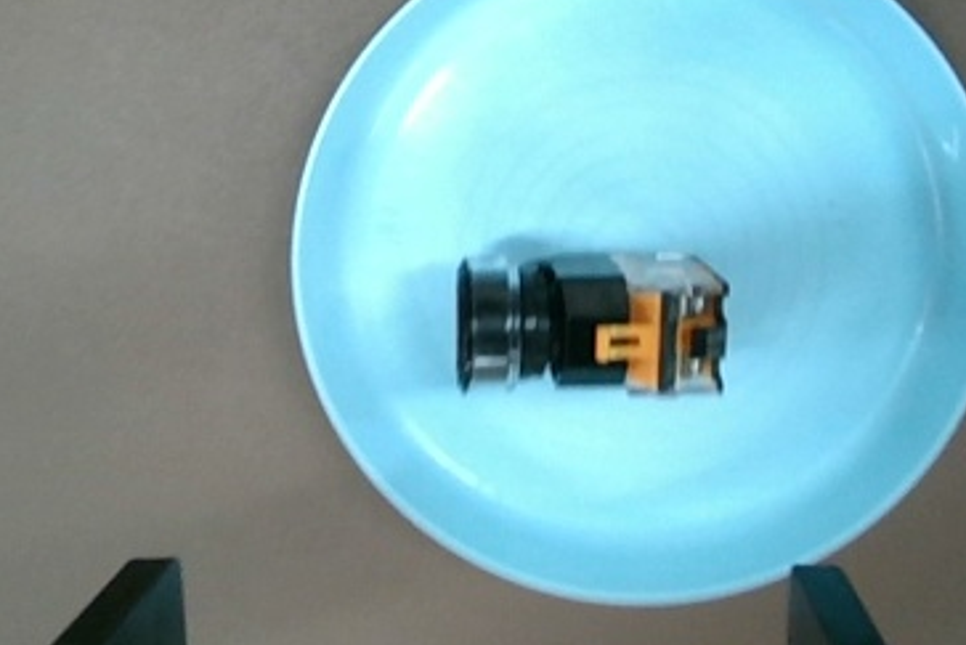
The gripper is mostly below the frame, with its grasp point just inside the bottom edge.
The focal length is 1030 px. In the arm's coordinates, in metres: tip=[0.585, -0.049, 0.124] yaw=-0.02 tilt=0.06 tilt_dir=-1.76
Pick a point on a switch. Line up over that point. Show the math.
Switch: pixel (598, 325)
Going straight down, the gripper lands at: (517, 386)
Offset right in the image: about 0.021 m
Offset up in the image: about 0.026 m
Image right, in the arm's axes = (cos(yaw), sin(yaw)) = (cos(-0.02), sin(-0.02)) = (1.000, -0.020)
Image up, in the arm's axes = (-sin(yaw), cos(yaw)) = (0.020, 1.000)
Move = offset right * image right + offset up * image up = 0.021 * (1.000, -0.020) + 0.026 * (0.020, 1.000) = (0.022, 0.026) m
Goal = tip + move = (0.585, -0.049) + (0.022, 0.026) = (0.607, -0.023) m
Length of the move = sqrt(0.022^2 + 0.026^2) = 0.034 m
Already lined up (within 0.02 m)? 0.034 >= 0.02, so no
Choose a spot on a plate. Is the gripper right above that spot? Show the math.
Plate: pixel (808, 86)
Going straight down, the gripper lands at: (517, 386)
Offset right in the image: about 0.079 m
Offset up in the image: about 0.082 m
Image right, in the arm's axes = (cos(yaw), sin(yaw)) = (cos(-0.02), sin(-0.02)) = (1.000, -0.020)
Image up, in the arm's axes = (-sin(yaw), cos(yaw)) = (0.020, 1.000)
Move = offset right * image right + offset up * image up = 0.079 * (1.000, -0.020) + 0.082 * (0.020, 1.000) = (0.081, 0.080) m
Goal = tip + move = (0.585, -0.049) + (0.081, 0.080) = (0.666, 0.031) m
Length of the move = sqrt(0.081^2 + 0.080^2) = 0.114 m
Lined up (within 0.02 m)? 0.114 >= 0.02, so no
